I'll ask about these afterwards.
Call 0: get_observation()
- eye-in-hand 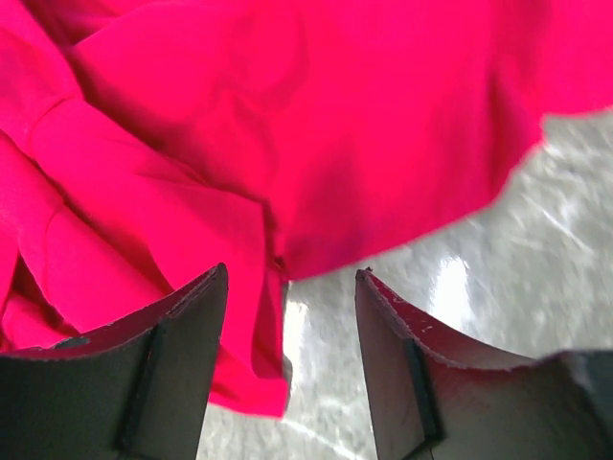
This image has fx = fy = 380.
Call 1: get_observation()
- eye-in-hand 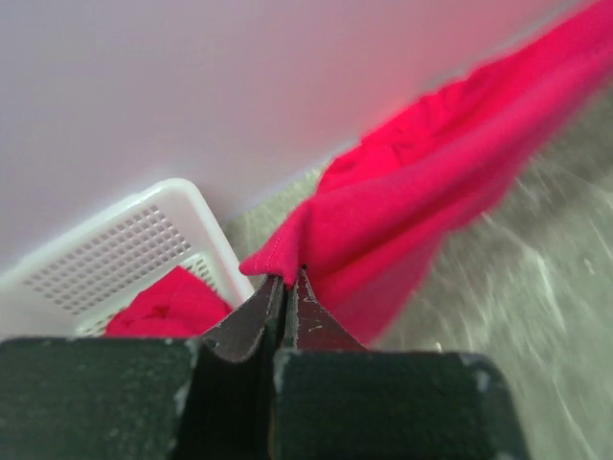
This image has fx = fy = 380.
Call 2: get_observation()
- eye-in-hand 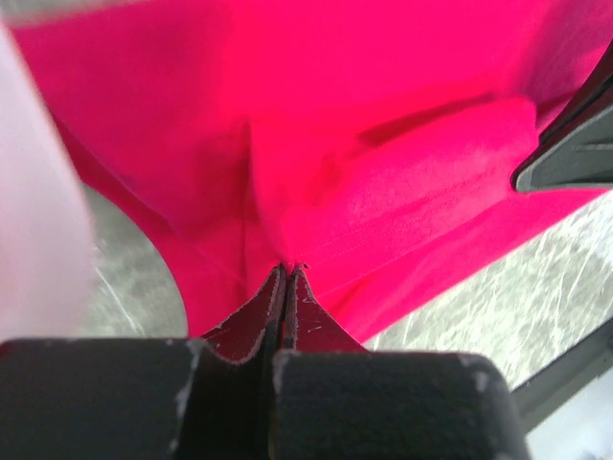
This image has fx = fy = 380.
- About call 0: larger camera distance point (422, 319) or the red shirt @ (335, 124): red shirt @ (335, 124)
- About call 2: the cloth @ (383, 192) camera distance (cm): 19.5
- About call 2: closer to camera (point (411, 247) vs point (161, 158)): point (161, 158)
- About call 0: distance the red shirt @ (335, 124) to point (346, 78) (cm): 2.6
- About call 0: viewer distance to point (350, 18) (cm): 20.1
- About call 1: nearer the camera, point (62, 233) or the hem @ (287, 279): hem @ (287, 279)
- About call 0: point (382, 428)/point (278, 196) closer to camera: point (382, 428)
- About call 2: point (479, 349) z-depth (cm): 37.2
